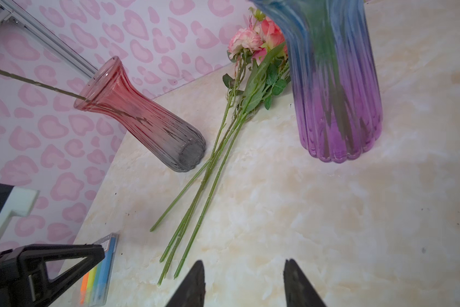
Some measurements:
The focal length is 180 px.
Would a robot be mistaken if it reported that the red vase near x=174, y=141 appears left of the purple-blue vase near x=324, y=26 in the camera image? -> No.
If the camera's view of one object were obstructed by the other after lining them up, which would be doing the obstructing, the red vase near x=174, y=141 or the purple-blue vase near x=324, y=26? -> The purple-blue vase.
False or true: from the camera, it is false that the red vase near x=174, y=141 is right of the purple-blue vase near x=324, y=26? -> True.
